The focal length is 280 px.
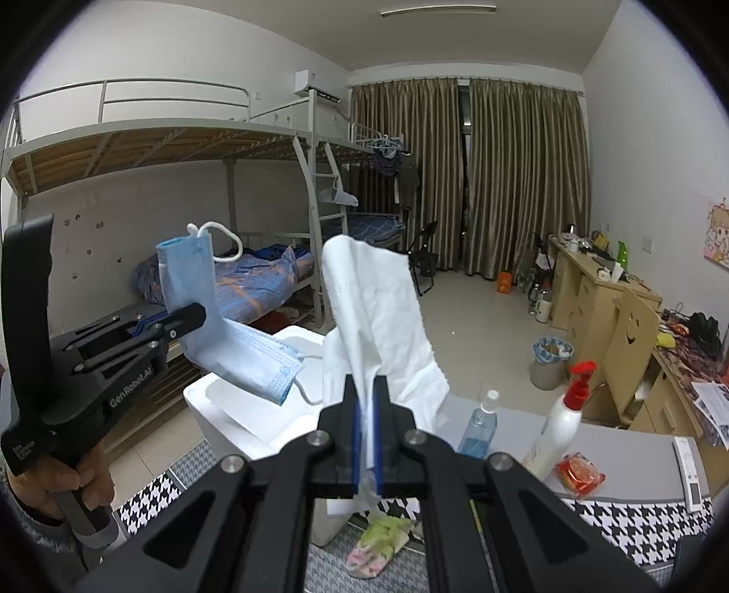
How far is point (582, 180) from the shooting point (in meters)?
2.394

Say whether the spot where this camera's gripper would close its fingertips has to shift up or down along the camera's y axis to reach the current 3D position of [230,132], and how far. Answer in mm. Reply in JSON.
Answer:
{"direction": "up", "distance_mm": 1054}

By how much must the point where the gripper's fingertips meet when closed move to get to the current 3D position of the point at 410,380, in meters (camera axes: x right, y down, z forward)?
(0.023, 0.000, 0.014)

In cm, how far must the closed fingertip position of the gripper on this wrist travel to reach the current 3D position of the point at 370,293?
5.0

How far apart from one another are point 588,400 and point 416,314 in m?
1.525

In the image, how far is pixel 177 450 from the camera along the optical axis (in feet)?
3.437

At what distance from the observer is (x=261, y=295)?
1.389 m

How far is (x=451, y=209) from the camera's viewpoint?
3.393 metres

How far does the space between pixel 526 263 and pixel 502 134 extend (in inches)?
65.89

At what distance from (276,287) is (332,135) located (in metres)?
2.933

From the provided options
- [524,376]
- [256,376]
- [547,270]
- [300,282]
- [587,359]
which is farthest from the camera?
[547,270]

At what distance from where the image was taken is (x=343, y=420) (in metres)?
0.090

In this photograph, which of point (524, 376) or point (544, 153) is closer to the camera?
point (524, 376)

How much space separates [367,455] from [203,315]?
156 mm

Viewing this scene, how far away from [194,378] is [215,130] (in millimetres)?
1436

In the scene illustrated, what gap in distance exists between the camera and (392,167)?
104.90 inches

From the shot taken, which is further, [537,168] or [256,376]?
[537,168]

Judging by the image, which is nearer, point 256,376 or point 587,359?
point 256,376

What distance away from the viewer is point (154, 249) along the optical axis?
5.469 ft

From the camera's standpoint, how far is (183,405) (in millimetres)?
1341

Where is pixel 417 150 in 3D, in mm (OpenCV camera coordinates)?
(707, -2152, 3272)

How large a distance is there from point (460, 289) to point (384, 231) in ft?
3.746

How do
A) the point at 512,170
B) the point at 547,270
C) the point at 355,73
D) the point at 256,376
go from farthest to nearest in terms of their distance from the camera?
the point at 355,73 > the point at 512,170 > the point at 547,270 > the point at 256,376

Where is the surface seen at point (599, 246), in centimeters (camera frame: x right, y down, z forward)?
(229.3, -62.6, 196.0)

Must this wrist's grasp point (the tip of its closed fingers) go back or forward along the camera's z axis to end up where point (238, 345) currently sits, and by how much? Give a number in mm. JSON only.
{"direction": "forward", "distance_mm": 60}

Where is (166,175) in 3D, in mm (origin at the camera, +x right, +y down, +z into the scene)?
(-1555, -1057, 1594)

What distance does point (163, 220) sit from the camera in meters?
1.684
